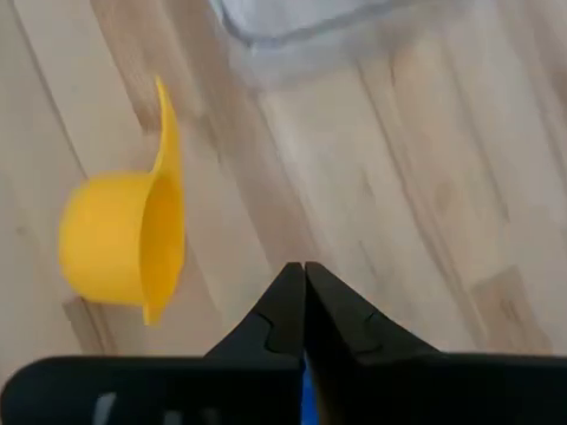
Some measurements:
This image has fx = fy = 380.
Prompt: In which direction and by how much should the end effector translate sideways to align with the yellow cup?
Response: 7.1 centimeters left

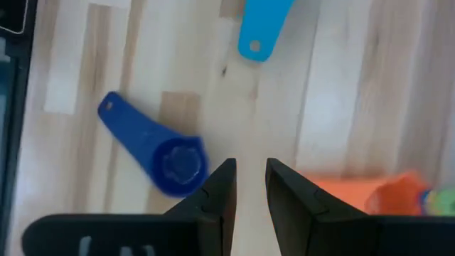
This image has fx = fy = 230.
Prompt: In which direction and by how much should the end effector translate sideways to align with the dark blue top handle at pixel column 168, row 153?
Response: 6.7 centimeters left

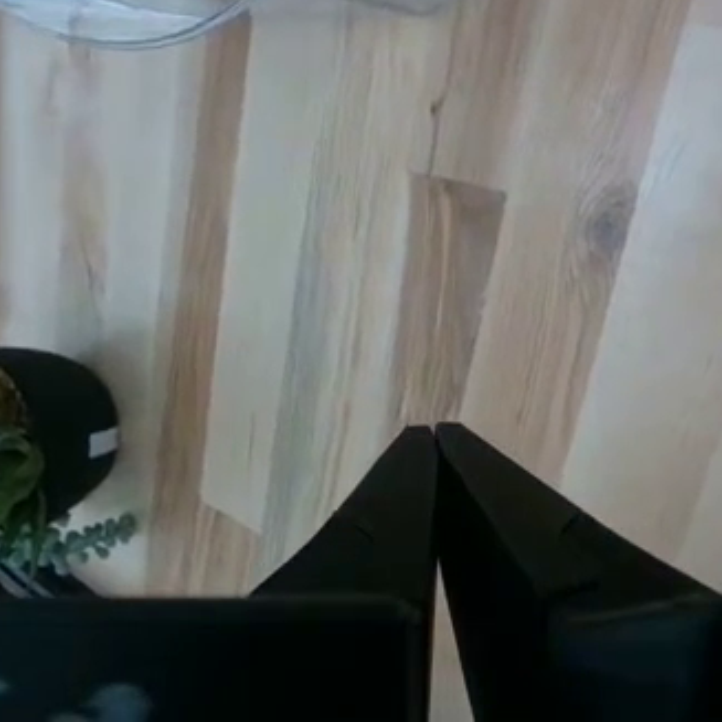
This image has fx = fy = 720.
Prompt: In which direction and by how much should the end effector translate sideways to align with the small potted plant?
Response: 18.1 centimeters left

